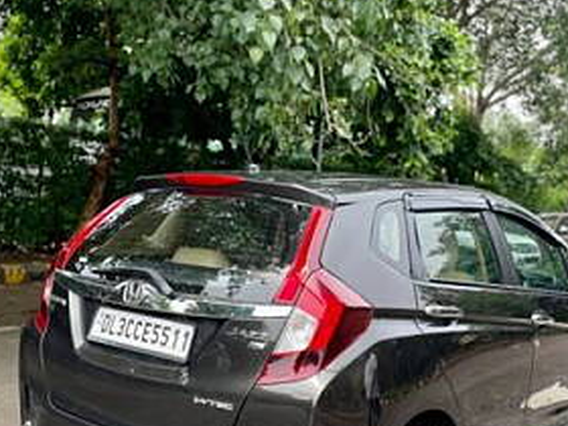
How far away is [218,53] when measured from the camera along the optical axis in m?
5.79

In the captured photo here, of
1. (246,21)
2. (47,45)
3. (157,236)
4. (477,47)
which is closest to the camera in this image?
(157,236)

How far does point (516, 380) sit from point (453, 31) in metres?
7.80

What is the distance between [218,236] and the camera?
2871 mm

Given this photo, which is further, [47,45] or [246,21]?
[47,45]

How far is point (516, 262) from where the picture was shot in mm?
3686

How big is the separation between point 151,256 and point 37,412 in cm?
83

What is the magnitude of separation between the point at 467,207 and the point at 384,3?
211cm

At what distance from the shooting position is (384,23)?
5419mm

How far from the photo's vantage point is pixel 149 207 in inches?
126

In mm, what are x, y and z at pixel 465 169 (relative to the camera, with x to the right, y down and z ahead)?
(3697, -886, 15461)

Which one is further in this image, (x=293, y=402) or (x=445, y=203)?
(x=445, y=203)

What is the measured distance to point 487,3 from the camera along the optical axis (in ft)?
51.3

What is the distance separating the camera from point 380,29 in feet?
18.0

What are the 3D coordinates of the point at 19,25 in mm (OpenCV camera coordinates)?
(-4149, -2934, 12508)

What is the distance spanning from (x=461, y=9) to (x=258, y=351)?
552 inches

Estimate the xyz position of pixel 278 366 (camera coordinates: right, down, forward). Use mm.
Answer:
(-17, 502, 2484)

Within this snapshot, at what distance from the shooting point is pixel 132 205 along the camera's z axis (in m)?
3.27

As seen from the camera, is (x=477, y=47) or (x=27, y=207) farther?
(x=477, y=47)

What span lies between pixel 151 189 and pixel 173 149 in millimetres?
8910

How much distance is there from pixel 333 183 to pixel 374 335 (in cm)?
71

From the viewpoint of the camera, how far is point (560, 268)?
419cm

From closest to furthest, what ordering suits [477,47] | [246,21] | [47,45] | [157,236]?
[157,236] → [246,21] → [47,45] → [477,47]
